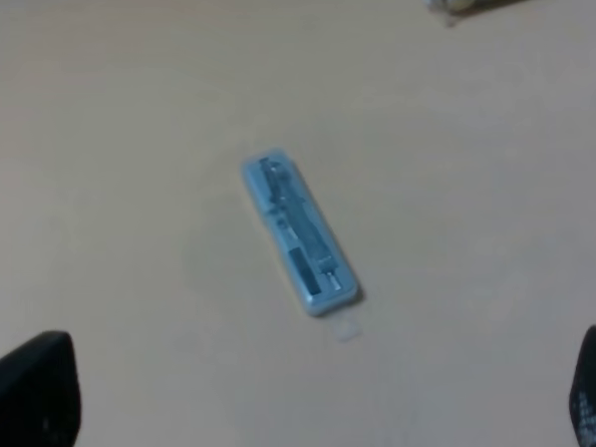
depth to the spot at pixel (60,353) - 11.5 centimetres.
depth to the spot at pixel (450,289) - 38.4 centimetres.
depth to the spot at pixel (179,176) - 44.8 centimetres.
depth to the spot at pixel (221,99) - 48.4 centimetres.
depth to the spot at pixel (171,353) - 37.9 centimetres.
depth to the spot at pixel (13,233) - 43.6 centimetres.
